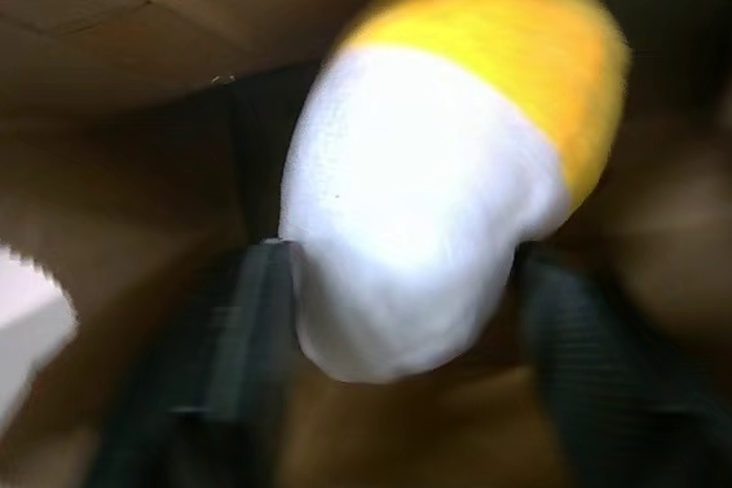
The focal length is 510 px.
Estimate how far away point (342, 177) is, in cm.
8.4
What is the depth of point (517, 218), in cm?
8.5
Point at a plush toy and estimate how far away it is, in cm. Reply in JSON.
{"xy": [458, 124], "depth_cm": 8.1}
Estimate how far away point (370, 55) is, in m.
0.089
